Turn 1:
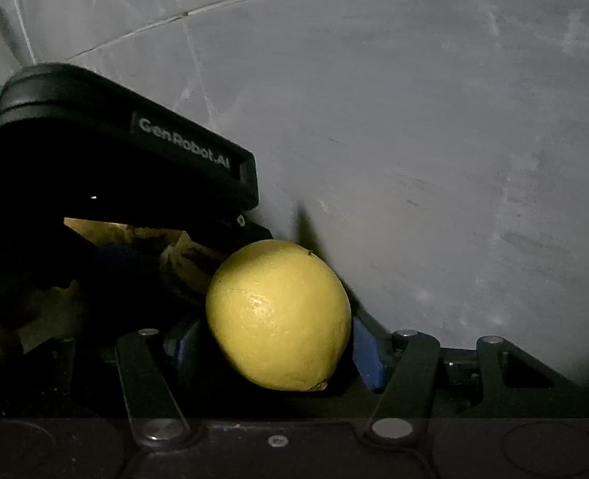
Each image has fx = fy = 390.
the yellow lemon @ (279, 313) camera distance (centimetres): 11.6
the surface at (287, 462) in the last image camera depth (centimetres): 5.0
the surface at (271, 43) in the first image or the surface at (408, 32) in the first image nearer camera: surface at (408, 32) in the first image
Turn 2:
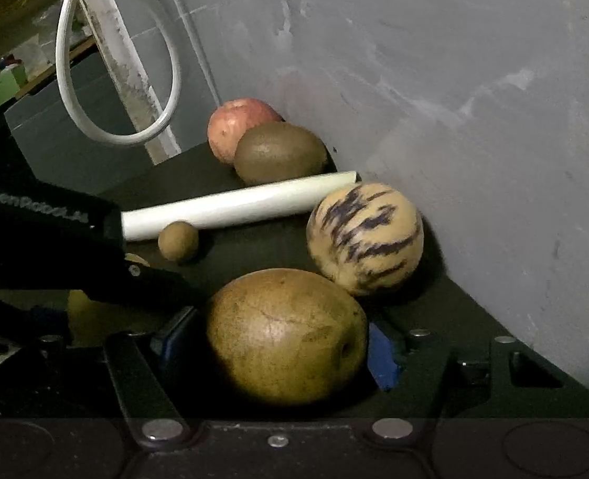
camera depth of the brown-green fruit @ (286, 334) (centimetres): 11.3
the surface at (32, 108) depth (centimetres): 80.9
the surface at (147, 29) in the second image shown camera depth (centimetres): 53.3
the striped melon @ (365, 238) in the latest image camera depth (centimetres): 14.8
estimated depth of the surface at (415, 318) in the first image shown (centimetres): 14.2
